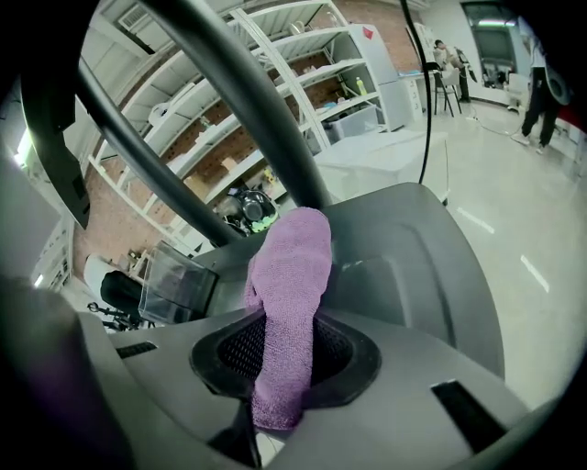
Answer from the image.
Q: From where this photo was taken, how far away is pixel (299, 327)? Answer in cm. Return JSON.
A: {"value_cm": 7.5}
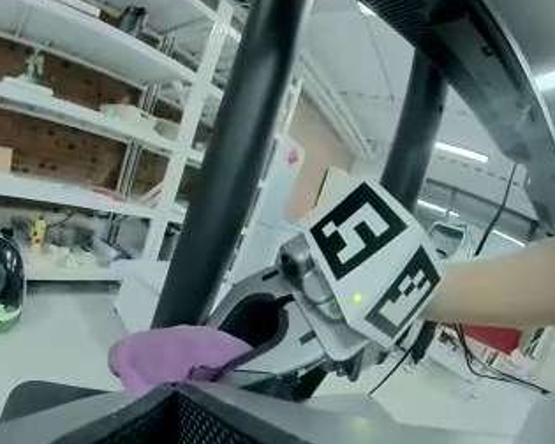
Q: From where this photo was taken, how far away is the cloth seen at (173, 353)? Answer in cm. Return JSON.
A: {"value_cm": 16.1}
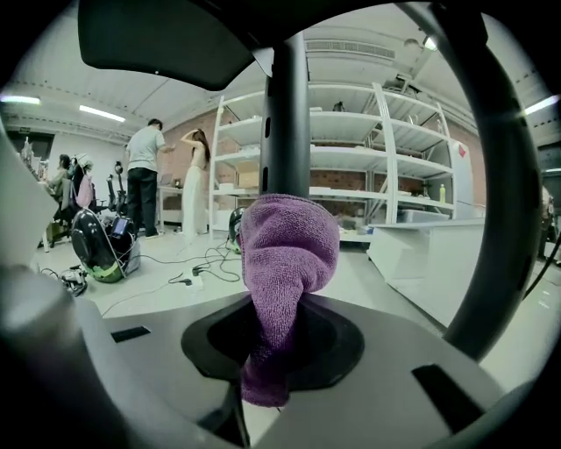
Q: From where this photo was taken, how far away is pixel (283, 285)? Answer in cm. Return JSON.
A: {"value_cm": 8.2}
